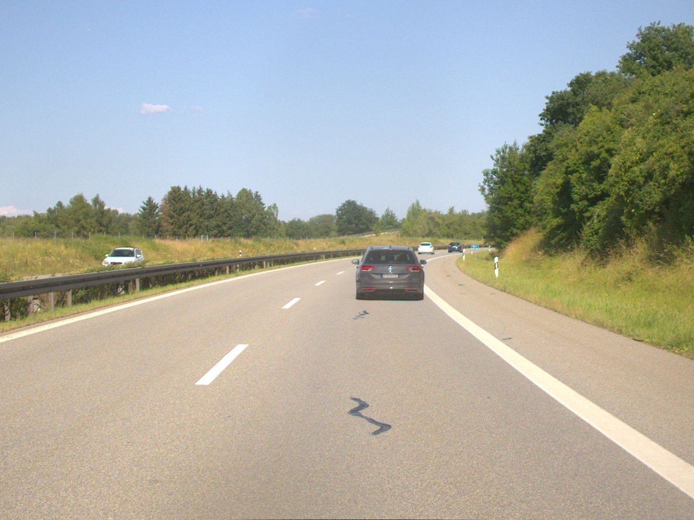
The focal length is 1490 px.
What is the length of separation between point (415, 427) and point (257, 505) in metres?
3.82

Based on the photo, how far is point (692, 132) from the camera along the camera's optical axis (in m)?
42.5

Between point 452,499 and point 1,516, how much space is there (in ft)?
8.61

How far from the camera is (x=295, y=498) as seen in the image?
8.84 meters

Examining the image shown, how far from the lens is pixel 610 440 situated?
11618mm

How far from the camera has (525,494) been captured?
29.7ft

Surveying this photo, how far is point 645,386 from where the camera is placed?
15.9m

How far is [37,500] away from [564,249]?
2523 inches

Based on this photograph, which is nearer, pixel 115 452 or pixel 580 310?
pixel 115 452

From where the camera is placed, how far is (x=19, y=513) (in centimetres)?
829

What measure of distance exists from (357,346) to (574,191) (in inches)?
1989

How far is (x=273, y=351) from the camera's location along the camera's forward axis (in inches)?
794

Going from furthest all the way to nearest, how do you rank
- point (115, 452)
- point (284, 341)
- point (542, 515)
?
point (284, 341)
point (115, 452)
point (542, 515)

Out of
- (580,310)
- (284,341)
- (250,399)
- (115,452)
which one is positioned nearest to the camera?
(115,452)

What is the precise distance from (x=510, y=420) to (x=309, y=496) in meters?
4.23

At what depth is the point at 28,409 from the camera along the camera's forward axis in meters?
13.3

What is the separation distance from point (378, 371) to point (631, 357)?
4077 millimetres

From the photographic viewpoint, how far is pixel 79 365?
1782 centimetres

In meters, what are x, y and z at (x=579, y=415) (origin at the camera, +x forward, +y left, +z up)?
(13.28, -2.07, -1.38)

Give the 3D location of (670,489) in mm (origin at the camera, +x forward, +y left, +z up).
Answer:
(9211, -2004, -1416)

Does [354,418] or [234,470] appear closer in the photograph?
[234,470]

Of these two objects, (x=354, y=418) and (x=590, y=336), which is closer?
(x=354, y=418)

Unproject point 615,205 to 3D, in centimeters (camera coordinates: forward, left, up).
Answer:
(5789, -1046, 213)
